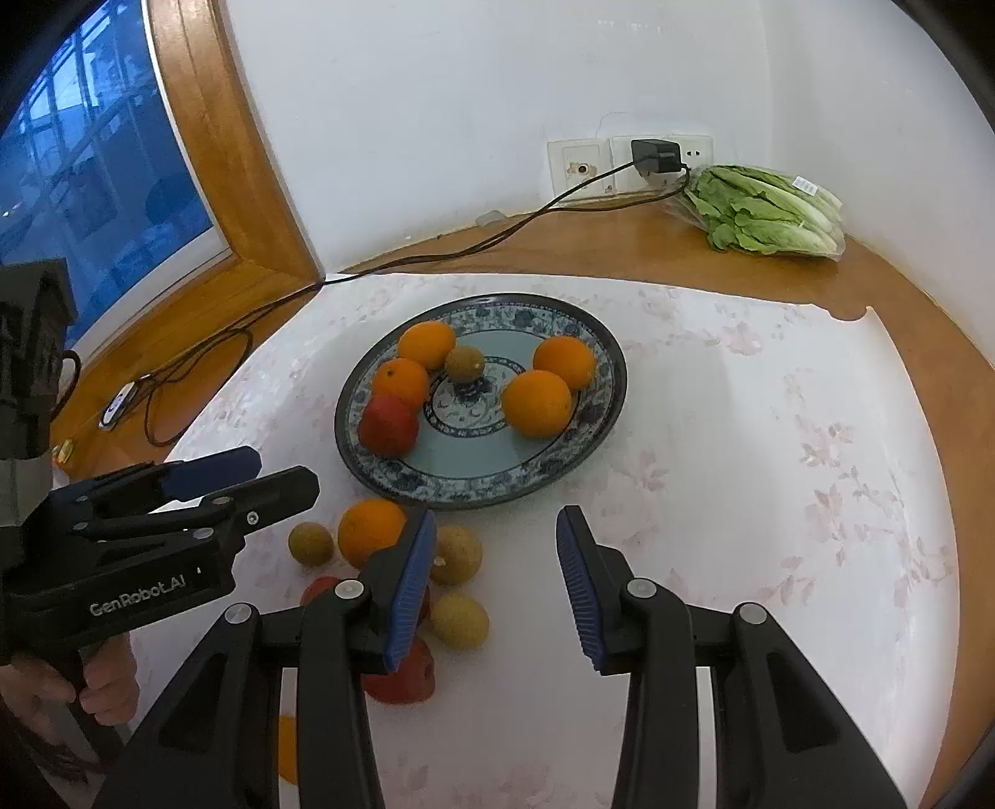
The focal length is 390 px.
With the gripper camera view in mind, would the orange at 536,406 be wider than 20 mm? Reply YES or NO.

YES

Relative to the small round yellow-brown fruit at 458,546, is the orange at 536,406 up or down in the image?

up

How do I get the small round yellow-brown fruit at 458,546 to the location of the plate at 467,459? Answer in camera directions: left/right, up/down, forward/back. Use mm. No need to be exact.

right by 0; up by 30; forward by 52

